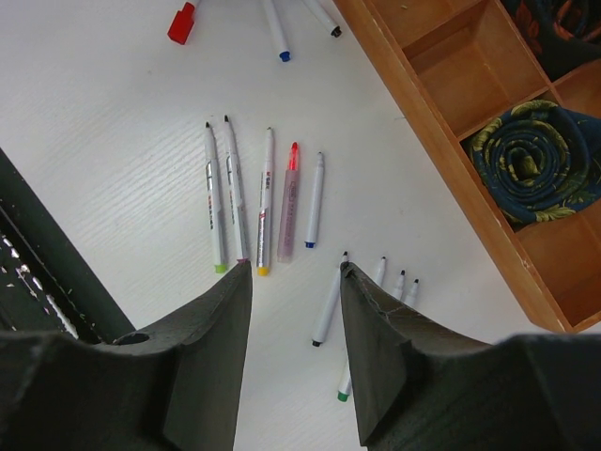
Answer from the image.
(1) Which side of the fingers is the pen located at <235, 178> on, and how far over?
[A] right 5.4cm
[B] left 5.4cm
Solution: B
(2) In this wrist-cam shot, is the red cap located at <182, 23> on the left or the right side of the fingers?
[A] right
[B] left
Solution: B
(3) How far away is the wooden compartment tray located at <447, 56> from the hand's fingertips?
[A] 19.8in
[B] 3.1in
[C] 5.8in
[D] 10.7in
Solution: D
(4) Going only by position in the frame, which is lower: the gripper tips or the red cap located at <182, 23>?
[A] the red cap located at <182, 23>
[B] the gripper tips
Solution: B
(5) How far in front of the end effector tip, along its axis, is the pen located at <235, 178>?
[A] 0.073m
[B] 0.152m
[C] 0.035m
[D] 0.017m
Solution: B
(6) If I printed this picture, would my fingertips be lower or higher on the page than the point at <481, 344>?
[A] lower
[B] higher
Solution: B
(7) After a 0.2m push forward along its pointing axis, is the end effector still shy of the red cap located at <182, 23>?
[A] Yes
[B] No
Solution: A
